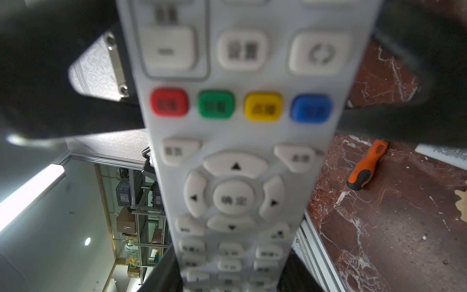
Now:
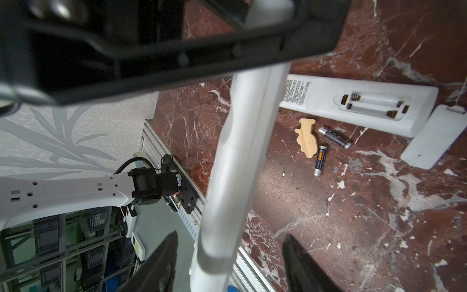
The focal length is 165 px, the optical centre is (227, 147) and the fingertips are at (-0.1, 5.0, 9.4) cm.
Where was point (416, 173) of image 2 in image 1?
out of view
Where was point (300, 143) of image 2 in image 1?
[461, 209]
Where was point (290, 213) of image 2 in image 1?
[426, 287]
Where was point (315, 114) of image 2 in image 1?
out of view
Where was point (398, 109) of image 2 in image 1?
out of view
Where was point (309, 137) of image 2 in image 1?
out of view
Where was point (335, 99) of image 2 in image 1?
out of view
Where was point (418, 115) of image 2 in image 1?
out of view
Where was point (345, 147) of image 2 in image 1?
out of view
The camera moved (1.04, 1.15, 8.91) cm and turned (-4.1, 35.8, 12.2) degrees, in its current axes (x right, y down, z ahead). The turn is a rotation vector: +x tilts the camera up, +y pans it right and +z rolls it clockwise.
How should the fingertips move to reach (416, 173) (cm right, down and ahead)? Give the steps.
Match in image 1: out of view, so can't triangulate
Depth by eye ~ 18.2 cm
Right of the camera ~ 20.9 cm
Down from the camera ~ 2.7 cm
From the fingertips = (right, down, depth) - fingertips = (20.9, 2.7, 18.2) - (-0.1, 5.0, 9.4) = (21.0, -2.3, 8.8) cm
If I closed now, would that point be between the fingertips? no
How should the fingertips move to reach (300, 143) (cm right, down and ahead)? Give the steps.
Match in image 1: (461, 209)
Lens distortion: small
Corrected for the turn = (461, 209) rotated by (4.1, -35.8, -12.2) degrees = (286, 152)
Disparity in x = 286 - 300 = -14 px
Pixels from centre = 286 - 227 = 59 px
Depth = (focal length * move right - pixels from centre * move ahead) / disparity = (165 * 1.04 - 59 * 8.91) / (-14) = (171.6 - 525.69) / (-14) = -354.09 / (-14) = 25.3 cm
Right of the camera = (x - centre x) * depth / focal length = (300 - 227) * 25.3 / 165 = 11.2 cm
Down from the camera = (y - centre y) * depth / focal length = (143 - 147) * 25.3 / 165 = -0.6 cm
From the fingertips = (right, down, depth) - fingertips = (11.2, -0.6, 25.3) - (-0.1, 5.0, 9.4) = (11.3, -5.6, 15.9) cm
If I closed now, would that point be between the fingertips? no
